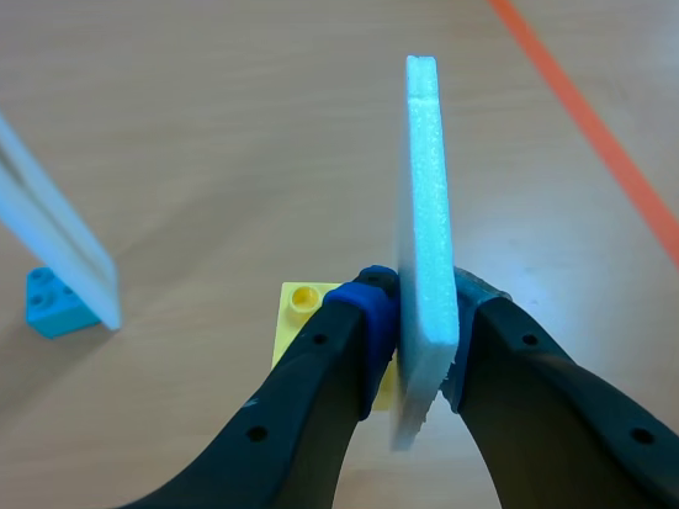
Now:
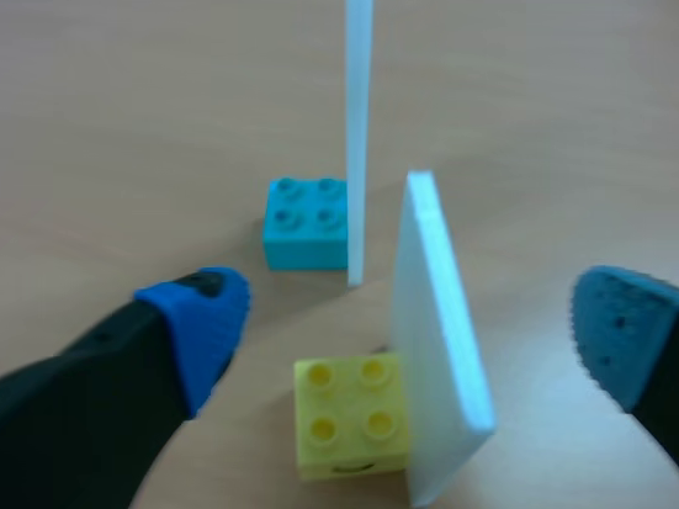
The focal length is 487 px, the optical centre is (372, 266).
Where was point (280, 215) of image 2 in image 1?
[35, 299]
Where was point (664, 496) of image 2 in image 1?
hidden
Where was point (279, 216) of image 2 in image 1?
[34, 300]
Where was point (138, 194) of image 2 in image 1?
out of view
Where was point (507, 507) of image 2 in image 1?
hidden
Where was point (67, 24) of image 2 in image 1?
out of view
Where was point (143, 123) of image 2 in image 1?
out of view
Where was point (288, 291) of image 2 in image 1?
[67, 349]
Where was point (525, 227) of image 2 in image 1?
[243, 242]
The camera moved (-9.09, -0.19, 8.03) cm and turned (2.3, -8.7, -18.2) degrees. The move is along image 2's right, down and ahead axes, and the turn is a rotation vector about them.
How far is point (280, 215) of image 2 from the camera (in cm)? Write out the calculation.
Same point in image 1: (35, 299)
Lens distortion: small
With the camera's turn undone = (35, 299) rotated by (-2.3, 8.7, 18.2) degrees = (137, 228)
Disparity in x = 137 - 280 = -143 px
Pixels from centre = 137 - 372 = -235 px
Depth = (focal length * move right - pixels from centre * move ahead) / disparity = (487 * (-9.09) - (-235) * 8.03) / (-143) = (-4426.83 - (-1887.05)) / (-143) = -2539.78 / (-143) = 17.8 cm
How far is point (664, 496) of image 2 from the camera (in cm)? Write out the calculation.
Same point in image 1: hidden, so can't triangulate
Depth by eye: about 14.8 cm
